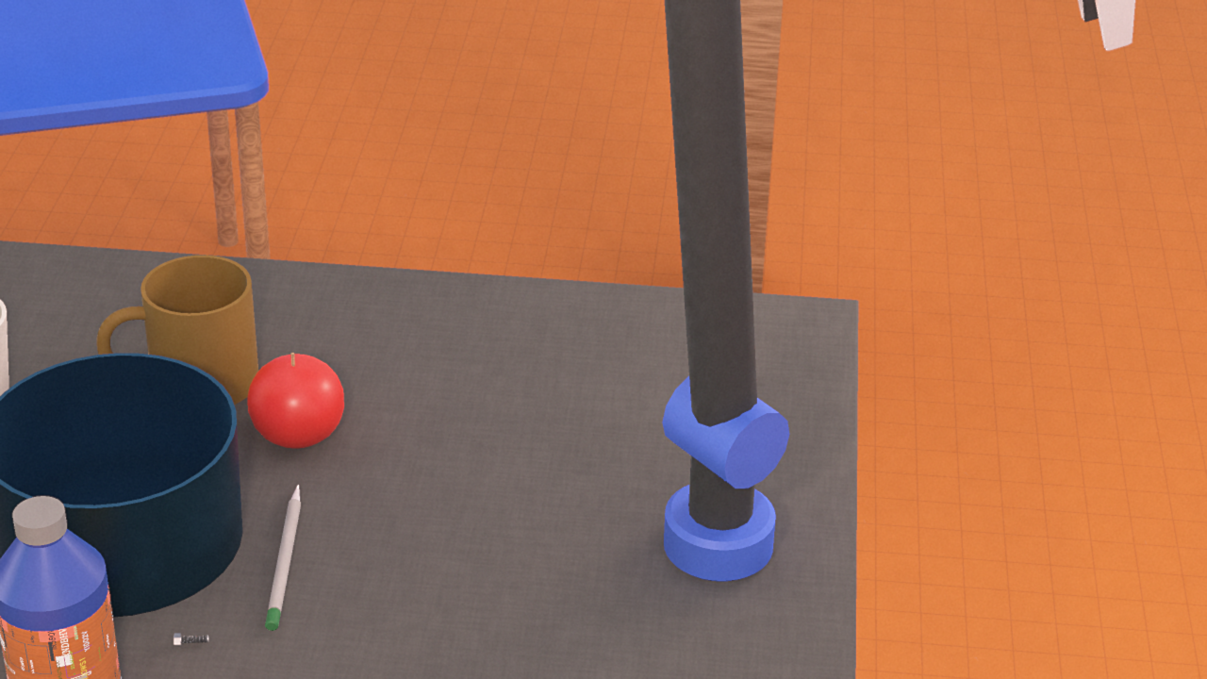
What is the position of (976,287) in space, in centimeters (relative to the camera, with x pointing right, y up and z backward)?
(51.4, 7.2, -316.6)

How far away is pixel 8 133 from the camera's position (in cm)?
259.9

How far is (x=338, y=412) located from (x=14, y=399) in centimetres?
22.7

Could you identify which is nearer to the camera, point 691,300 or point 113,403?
point 691,300

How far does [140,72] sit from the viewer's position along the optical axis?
8.754 feet

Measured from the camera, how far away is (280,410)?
1626 mm

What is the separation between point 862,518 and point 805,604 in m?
1.226

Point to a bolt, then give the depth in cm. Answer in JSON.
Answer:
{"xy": [188, 639], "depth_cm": 149.1}

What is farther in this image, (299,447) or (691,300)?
(299,447)

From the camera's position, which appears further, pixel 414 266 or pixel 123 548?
pixel 414 266

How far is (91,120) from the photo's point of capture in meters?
2.615

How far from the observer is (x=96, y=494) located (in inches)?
63.47

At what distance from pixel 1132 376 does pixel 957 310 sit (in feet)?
0.842

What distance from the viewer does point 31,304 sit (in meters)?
1.810

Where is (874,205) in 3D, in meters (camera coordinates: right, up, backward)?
(0.394, 0.195, -3.337)

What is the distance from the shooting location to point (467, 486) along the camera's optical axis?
163.5 centimetres

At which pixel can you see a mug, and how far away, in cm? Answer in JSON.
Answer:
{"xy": [197, 334], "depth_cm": 166.0}

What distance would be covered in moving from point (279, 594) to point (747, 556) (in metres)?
0.313

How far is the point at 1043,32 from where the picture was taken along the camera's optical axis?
3.792m
